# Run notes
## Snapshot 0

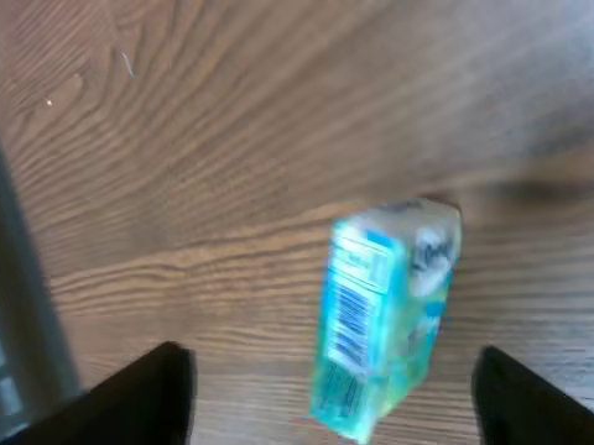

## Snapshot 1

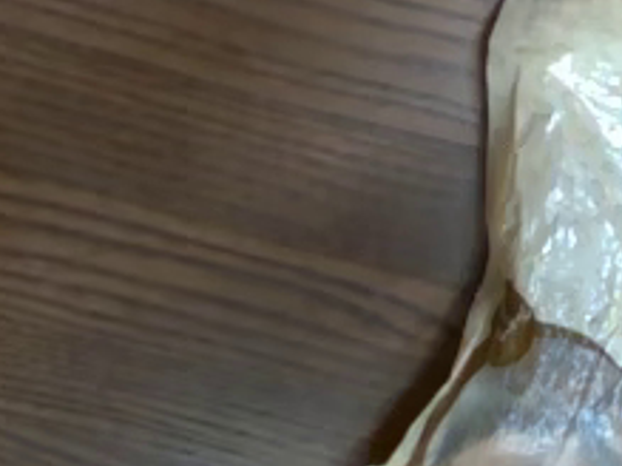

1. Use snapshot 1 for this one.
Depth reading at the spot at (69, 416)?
286 millimetres
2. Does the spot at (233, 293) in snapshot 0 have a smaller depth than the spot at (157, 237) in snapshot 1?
yes
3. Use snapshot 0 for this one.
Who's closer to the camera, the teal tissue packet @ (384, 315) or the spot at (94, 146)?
the teal tissue packet @ (384, 315)
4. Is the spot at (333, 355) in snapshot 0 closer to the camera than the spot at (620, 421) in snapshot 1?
yes
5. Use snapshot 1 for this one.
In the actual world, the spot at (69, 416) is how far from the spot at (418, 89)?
140 millimetres
